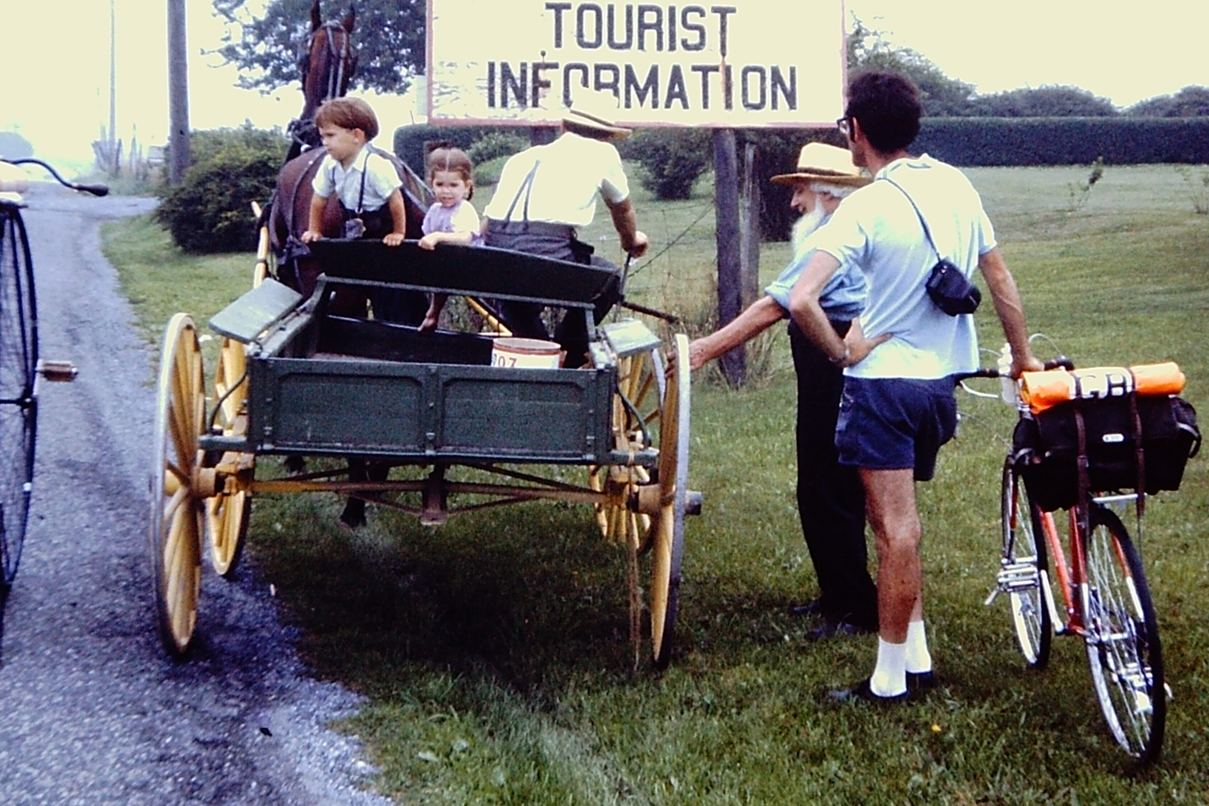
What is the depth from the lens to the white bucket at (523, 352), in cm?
657.8
